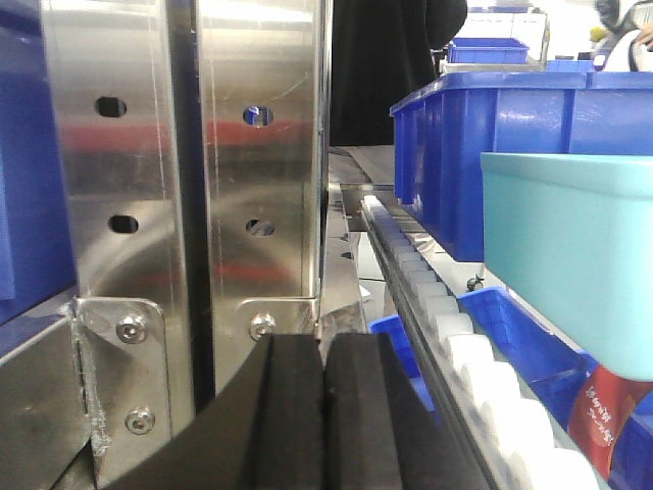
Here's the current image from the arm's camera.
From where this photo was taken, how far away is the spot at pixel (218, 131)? 0.216 m.
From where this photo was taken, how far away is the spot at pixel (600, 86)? 0.420 m.
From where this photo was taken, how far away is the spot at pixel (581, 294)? 0.275 m.
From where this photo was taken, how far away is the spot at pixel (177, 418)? 0.257 m.
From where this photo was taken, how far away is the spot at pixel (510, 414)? 0.261 m.
